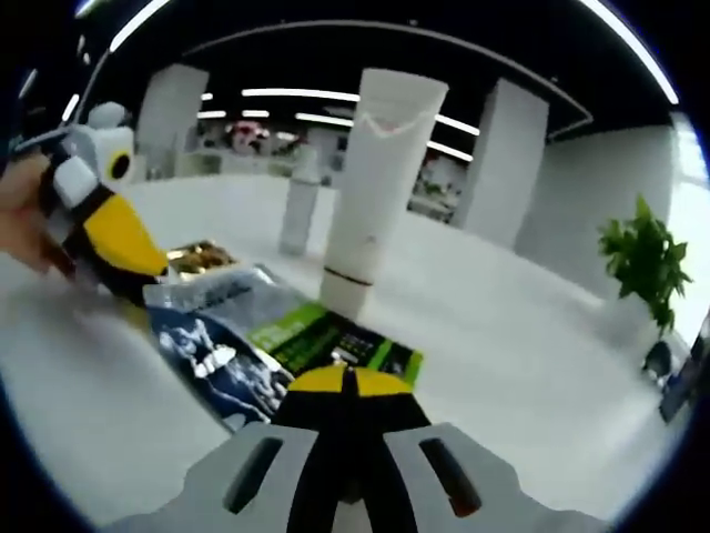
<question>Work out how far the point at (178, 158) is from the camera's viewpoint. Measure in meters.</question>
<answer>2.530 meters</answer>
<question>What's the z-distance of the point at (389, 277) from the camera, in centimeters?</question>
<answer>28.4 centimeters</answer>
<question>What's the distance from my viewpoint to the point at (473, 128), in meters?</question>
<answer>3.259 meters</answer>
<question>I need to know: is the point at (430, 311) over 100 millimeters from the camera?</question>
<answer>yep</answer>
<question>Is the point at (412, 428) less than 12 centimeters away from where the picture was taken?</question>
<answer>yep</answer>
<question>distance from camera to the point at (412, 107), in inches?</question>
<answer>4.8 inches</answer>
